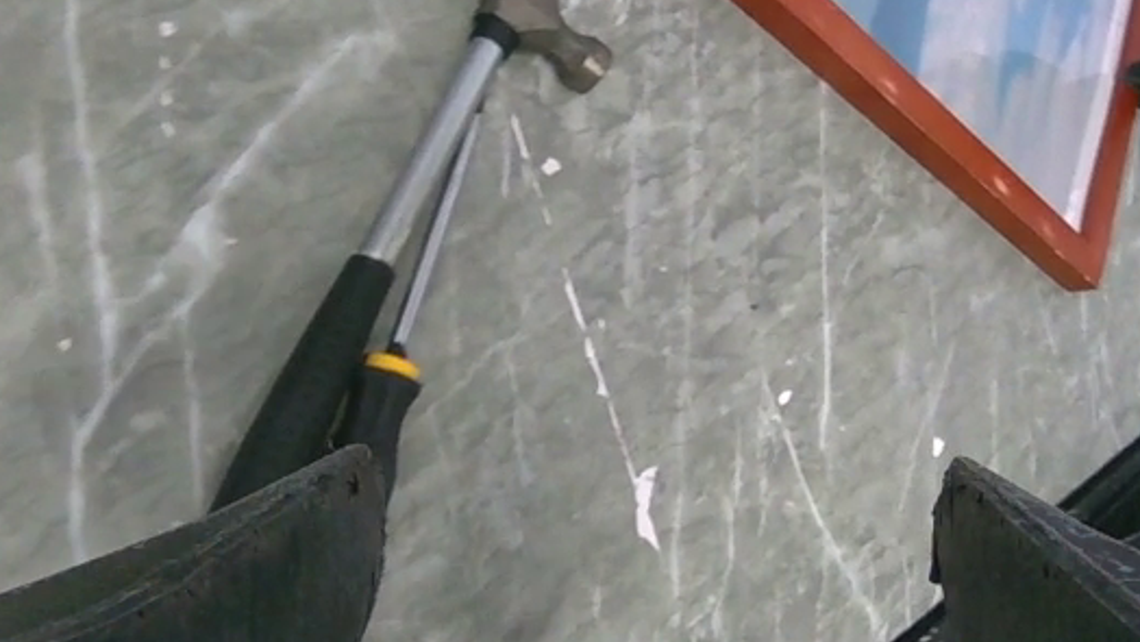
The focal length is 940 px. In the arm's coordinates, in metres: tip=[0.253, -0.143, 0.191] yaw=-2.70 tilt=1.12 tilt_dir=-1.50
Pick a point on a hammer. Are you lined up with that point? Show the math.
Hammer: pixel (329, 371)
Going straight down, the gripper lands at: (325, 462)
Error right in the picture ≈ -0.006 m
Error up in the picture ≈ 0.027 m
Picture right, in the arm's axes = (cos(yaw), sin(yaw)) = (cos(-2.70), sin(-2.70)) = (-0.904, -0.427)
Picture up, in the arm's axes = (-sin(yaw), cos(yaw)) = (0.427, -0.904)
Move = error right * picture right + error up * picture up = -0.006 * (-0.904, -0.427) + 0.027 * (0.427, -0.904) = (0.017, -0.022) m
New position = tip + move = (0.253, -0.143) + (0.017, -0.022) = (0.270, -0.165) m
Length of the move = sqrt(0.017^2 + (-0.022)^2) = 0.028 m
Lined up (within 0.02 m)? 0.028 >= 0.02, so no
